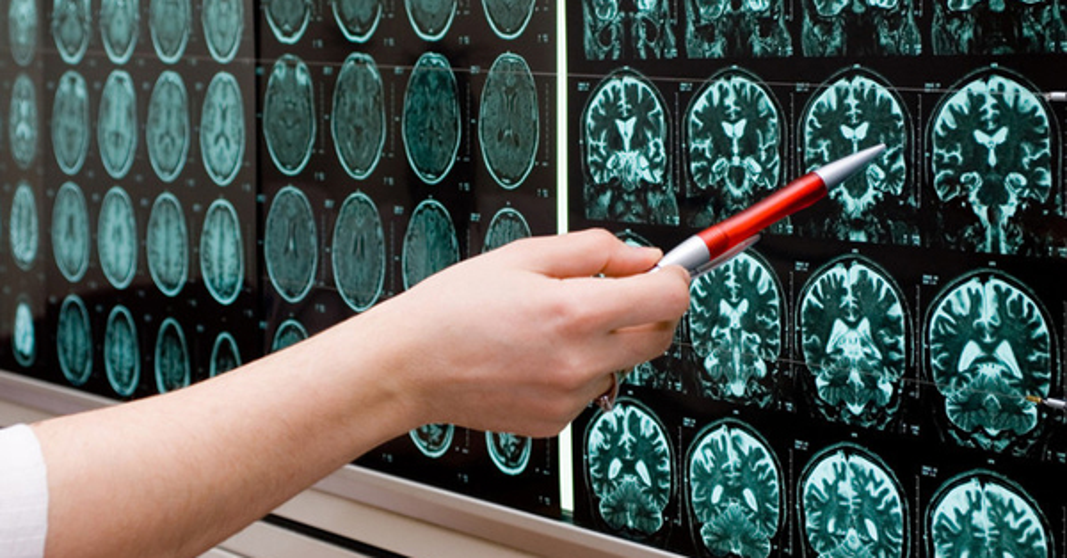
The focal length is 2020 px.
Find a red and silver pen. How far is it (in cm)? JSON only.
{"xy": [763, 215], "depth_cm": 78.7}
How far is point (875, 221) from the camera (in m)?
0.830
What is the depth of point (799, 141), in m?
0.847
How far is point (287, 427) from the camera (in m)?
0.736
